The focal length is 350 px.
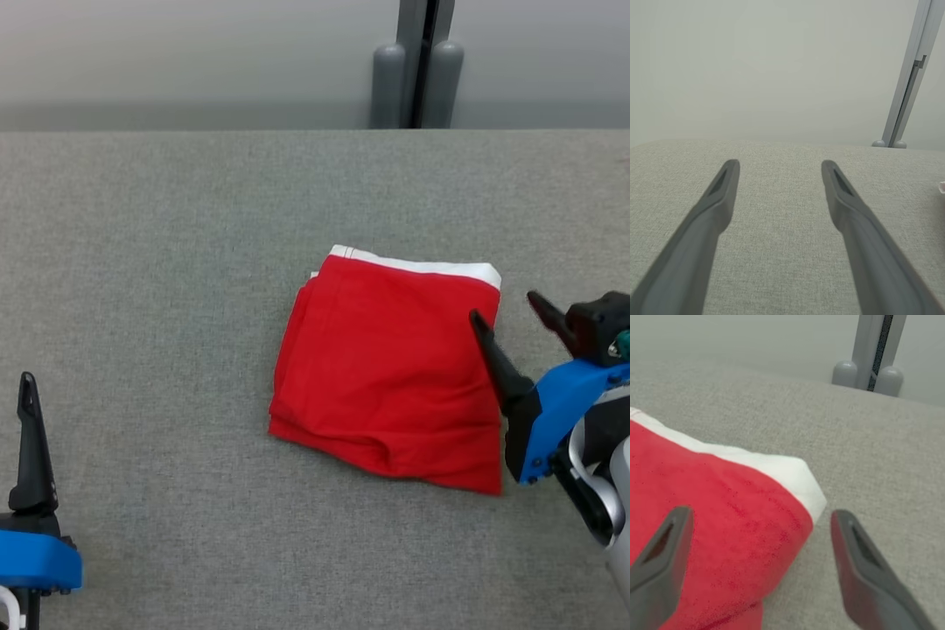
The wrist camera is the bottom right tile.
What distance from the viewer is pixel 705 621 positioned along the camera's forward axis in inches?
4.41

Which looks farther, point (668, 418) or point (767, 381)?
point (767, 381)

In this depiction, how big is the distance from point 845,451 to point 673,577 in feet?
0.587

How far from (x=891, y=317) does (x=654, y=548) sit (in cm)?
54.2

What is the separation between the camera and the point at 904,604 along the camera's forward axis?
0.072m

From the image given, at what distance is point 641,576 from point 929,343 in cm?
55.7

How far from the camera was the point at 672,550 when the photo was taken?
84 mm

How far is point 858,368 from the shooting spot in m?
0.590

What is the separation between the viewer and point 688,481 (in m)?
0.140

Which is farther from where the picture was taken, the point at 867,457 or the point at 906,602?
the point at 867,457

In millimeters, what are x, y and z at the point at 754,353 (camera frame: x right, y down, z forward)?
(-59, -208, 626)

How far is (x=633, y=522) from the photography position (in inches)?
5.18

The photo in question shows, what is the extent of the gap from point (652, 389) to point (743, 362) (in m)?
0.373

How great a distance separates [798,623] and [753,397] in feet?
0.642

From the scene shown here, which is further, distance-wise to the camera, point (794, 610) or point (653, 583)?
point (794, 610)

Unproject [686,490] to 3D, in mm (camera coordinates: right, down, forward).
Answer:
(-40, 7, 137)

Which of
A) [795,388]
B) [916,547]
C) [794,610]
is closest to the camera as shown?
[794,610]

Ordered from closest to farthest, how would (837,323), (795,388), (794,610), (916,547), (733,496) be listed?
(733,496) → (794,610) → (916,547) → (795,388) → (837,323)

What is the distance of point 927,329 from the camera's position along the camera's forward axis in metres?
0.522

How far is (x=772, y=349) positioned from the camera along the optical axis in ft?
2.005

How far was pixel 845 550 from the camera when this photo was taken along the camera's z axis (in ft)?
0.291

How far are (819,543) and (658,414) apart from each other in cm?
16.3

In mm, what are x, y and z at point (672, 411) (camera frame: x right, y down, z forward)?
(-90, -48, 270)
